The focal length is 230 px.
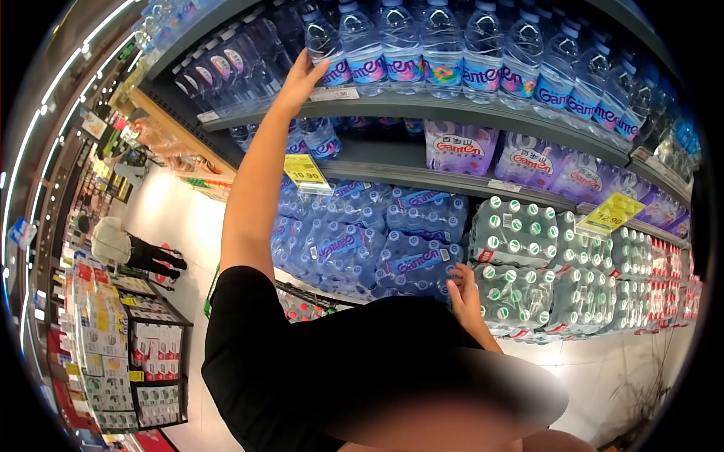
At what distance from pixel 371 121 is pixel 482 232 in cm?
51.3

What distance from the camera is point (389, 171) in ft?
2.614

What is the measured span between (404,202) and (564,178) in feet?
1.749

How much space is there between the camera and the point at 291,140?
0.716 metres

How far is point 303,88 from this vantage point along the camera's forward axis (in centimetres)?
35.1

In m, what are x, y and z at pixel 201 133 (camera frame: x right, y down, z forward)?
(-0.546, -0.320, 0.651)

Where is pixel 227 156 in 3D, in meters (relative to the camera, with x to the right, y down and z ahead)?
(-0.502, -0.266, 0.797)

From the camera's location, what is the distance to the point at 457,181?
0.646m

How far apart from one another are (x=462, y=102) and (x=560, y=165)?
333mm

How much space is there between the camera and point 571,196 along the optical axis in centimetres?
47.7

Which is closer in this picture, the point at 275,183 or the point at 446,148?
the point at 275,183

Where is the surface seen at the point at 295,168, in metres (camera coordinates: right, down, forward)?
(-0.205, -0.191, 0.777)

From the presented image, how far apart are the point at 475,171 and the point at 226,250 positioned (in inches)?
24.37

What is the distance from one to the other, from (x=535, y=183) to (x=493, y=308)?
1.199 feet

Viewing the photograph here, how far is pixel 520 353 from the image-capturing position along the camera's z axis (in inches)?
45.37

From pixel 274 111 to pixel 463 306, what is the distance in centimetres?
50.8

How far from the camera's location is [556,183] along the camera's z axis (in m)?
0.471

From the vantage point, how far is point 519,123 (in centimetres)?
37.0

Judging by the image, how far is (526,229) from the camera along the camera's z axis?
49.7cm
